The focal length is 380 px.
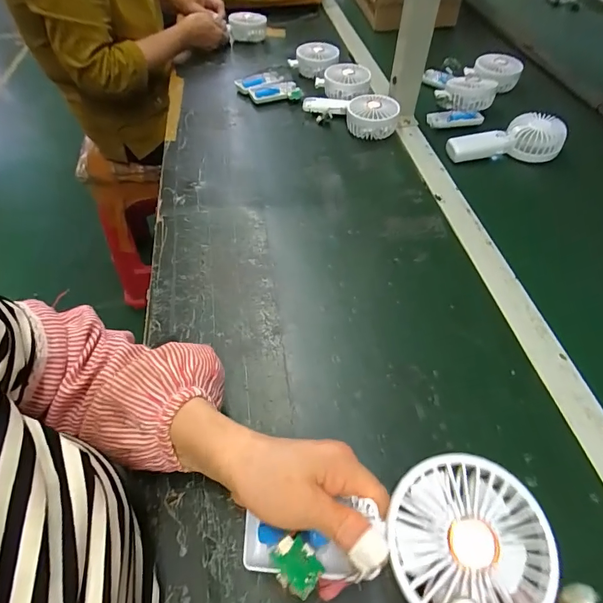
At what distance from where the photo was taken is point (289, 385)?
38.1 centimetres

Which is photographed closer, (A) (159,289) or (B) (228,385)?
(B) (228,385)

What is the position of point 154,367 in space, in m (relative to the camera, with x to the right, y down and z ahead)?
(-0.107, 0.049, 0.279)

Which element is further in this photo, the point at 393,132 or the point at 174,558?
the point at 393,132

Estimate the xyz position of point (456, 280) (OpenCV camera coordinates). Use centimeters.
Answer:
(19.0, -2.5, 46.7)

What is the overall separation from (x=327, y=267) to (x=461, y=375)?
0.646 ft

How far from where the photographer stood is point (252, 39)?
0.911 meters

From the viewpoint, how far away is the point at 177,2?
92.6 centimetres

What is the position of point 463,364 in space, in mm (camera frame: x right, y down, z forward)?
(168, 65, 397)

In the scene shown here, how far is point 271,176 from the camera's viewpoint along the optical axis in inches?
23.44

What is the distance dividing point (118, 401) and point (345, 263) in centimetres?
30.2

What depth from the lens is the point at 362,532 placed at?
217 mm

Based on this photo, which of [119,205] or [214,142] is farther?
[119,205]

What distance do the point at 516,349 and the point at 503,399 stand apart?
0.216ft

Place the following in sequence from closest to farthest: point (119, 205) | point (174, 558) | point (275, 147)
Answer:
point (174, 558), point (275, 147), point (119, 205)

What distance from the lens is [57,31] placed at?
2.229ft

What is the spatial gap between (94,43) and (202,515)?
0.816 m

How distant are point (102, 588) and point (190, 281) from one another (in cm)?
32.0

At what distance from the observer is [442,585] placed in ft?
0.651

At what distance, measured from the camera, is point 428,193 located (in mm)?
572

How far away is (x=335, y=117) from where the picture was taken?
27.92 inches

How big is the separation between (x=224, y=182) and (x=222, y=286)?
217 mm

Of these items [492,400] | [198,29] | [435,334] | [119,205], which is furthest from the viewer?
[119,205]
